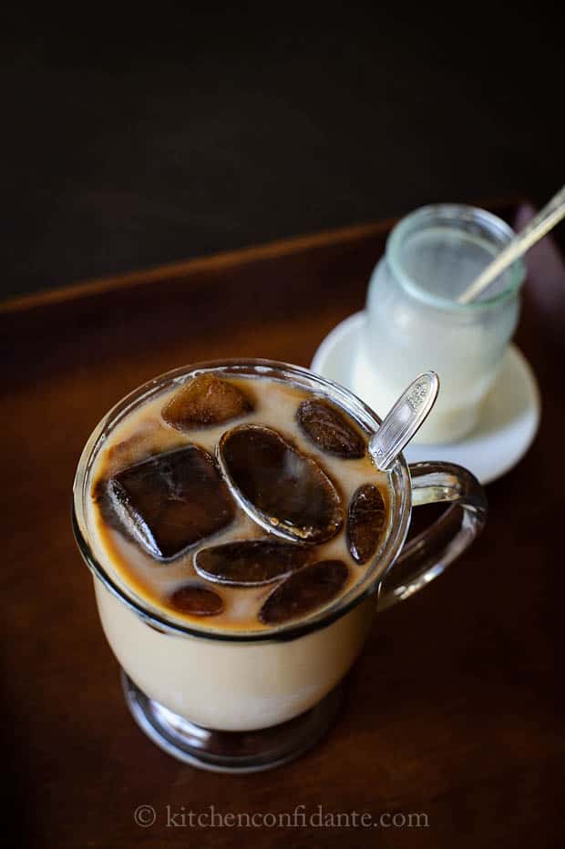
Q1. The mug rim at (257, 371) width? Report lengths in centimetres. No need to be exact.
A1. about 10 centimetres

Q2. How far back from the lens is the glass mug? Report lengths in centimetres. No need to be exact.
A2. about 45 centimetres

Q3. Looking at the picture, what's the actual width of the glass jar? Report lengths in centimetres. No need to be exact.
A3. about 5 centimetres

Q4. Does the glass mug fit in 17 centimetres of space side to side?
A4. yep

Q5. What's the range from the camera to the white saucer? Report lengths in centimetres. No need to be exact.
A5. about 61 centimetres

Q6. I want the one farther from the camera, the mug rim at (257, 371) or the glass jar.
A6. the glass jar

Q7. Not the length, the width: how wide is the ice cube at (169, 500)? Report lengths in centimetres. No need to be exact.
A7. about 3 centimetres

Q8. Can u tell how long the glass jar is
Report lengths in centimetres. No need to be exact.
A8. about 9 centimetres

